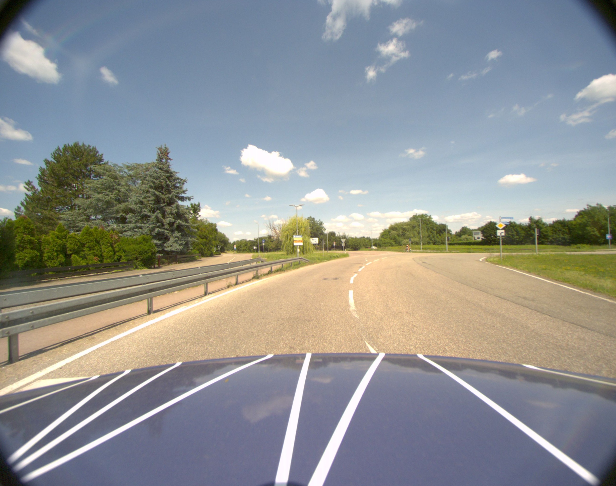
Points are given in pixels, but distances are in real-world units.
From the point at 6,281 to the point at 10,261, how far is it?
1.30 meters

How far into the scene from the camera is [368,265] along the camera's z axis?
696 inches

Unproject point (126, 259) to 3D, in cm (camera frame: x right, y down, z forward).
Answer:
(-1272, 96, 1504)

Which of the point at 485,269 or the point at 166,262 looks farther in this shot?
the point at 166,262

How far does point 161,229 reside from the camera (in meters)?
24.3

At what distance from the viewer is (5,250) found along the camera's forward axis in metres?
8.78

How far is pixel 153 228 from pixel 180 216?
11.8ft

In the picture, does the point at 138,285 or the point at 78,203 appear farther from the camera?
the point at 78,203

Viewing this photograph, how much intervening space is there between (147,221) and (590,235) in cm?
8295

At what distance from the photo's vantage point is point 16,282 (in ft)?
30.3

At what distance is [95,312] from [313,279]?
8.45 meters

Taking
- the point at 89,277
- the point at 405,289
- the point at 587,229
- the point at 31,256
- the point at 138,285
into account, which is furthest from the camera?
the point at 587,229

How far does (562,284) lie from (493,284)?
2.28m

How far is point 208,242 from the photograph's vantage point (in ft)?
160

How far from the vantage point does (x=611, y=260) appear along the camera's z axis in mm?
18403

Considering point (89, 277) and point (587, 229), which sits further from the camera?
point (587, 229)

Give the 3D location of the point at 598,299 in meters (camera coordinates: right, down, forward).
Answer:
(8.36, 1.57, 6.25)

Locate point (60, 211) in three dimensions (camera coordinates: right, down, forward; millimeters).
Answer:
(-33207, -4593, 28910)

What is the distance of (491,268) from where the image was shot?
13380 mm

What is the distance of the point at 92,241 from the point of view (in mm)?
13013

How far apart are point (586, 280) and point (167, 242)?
103 feet

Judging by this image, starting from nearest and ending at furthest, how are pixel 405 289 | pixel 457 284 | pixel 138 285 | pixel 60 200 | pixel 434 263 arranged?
pixel 138 285, pixel 405 289, pixel 457 284, pixel 434 263, pixel 60 200

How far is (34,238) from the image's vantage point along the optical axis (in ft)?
33.9
